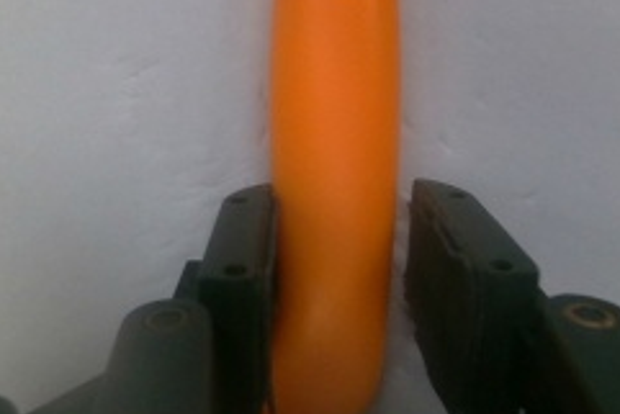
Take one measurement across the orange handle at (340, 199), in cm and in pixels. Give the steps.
Physical span ~ 2.0 cm
Edge pixels: (275, 191), (395, 206)
Span in pixels = sqrt((395 - 275)**2 + (206 - 191)**2) = 121 px
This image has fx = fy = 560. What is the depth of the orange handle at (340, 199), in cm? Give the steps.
Depth = focal length * physical span / span in pixels = 560 * 2.0 / 121 = 9.3 cm
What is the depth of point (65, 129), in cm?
11.2
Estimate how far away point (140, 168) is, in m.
0.111
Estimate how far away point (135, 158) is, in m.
0.112
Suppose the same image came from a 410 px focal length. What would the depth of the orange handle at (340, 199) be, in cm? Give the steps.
Depth = focal length * physical span / span in pixels = 410 * 2.0 / 121 = 6.8 cm
